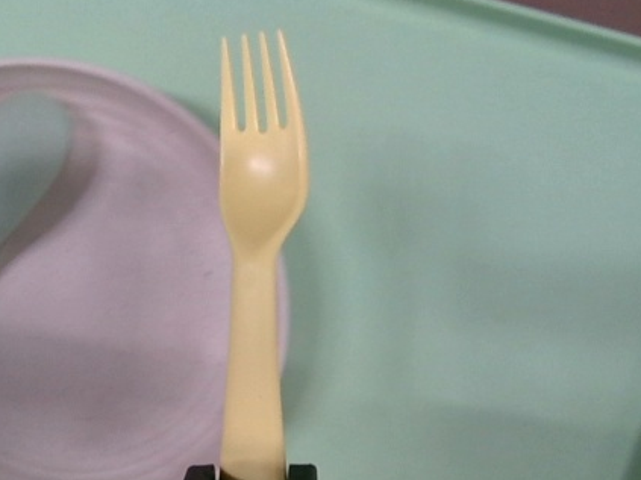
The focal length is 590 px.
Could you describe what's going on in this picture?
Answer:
A pale yellow fork is held upright in the view, with its tines pointing toward the top and dark gripper tips at its handle. Behind it are a pinkish-purple round dish on the left and a pale green surface with a raised rim. Part of a grey-green item rests over the dish at the left edge.
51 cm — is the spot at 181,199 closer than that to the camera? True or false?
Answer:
true
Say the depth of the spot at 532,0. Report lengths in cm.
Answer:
25.3 cm
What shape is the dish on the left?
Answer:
round
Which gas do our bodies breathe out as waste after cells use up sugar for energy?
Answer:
carbon dioxide
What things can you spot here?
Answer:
fork, round dish, green tray, gripper tips, part of a grey-green object
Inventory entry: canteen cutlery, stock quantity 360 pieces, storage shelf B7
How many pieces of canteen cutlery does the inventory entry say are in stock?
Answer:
The entry lists 360 pieces in stock.
